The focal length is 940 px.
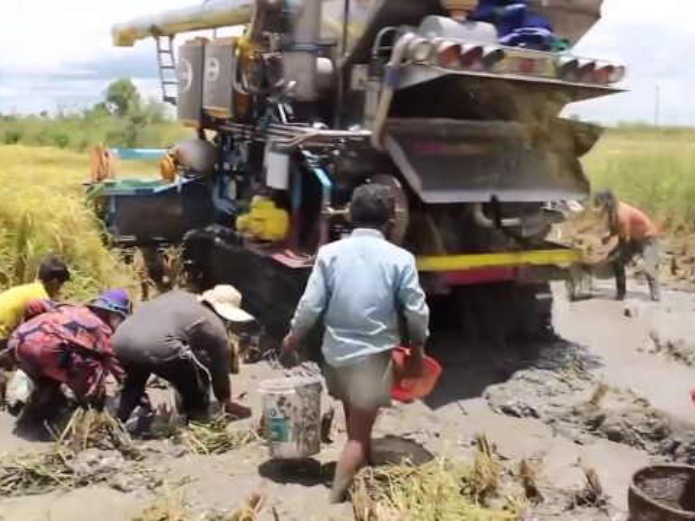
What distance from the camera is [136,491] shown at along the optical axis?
4.91m

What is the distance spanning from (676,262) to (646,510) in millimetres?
7678

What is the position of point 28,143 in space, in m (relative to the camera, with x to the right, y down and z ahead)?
(-9.61, -3.51, 28.11)

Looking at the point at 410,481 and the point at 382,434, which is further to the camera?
the point at 382,434

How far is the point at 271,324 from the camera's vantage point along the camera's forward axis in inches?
302

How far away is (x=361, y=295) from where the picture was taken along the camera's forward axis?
4.68 m

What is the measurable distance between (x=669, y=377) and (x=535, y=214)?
5.21 ft

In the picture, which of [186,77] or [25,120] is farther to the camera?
[25,120]

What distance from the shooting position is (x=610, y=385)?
680 cm

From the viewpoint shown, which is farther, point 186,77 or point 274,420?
point 186,77

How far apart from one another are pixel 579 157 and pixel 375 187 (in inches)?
126

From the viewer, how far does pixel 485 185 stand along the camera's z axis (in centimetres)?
693

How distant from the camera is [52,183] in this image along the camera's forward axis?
10915 mm

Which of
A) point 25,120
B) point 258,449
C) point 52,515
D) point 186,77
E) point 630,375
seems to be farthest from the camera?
point 25,120

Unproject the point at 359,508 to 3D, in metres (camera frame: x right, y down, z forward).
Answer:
(0.06, 1.15, 4.37)

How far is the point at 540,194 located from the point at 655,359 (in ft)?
5.65

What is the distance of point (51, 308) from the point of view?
574 cm

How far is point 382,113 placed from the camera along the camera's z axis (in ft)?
21.3

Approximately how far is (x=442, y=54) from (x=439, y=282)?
5.29ft

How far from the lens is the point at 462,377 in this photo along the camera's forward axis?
688 centimetres

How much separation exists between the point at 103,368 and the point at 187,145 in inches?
150

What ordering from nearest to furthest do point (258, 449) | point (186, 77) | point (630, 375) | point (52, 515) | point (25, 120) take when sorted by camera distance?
1. point (52, 515)
2. point (258, 449)
3. point (630, 375)
4. point (186, 77)
5. point (25, 120)

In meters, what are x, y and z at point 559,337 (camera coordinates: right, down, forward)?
(1.75, 0.64, 7.78)
